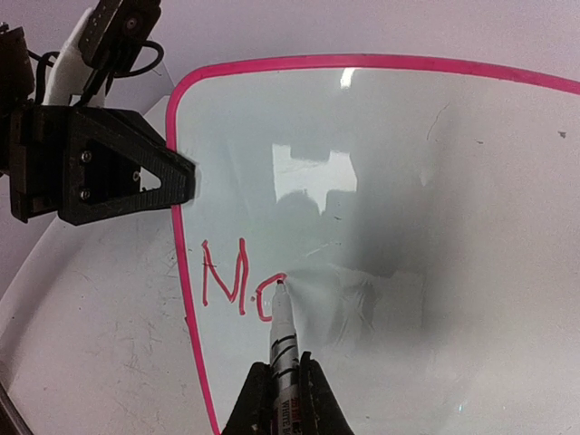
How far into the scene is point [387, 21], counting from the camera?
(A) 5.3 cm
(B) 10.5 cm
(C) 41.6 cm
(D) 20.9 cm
C

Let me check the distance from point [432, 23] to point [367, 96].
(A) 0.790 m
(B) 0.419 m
B

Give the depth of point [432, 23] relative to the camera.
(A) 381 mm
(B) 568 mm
A

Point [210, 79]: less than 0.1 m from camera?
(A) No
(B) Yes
A

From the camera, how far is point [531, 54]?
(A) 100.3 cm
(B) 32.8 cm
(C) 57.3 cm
B

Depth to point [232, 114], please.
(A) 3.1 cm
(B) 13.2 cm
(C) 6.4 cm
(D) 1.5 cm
B

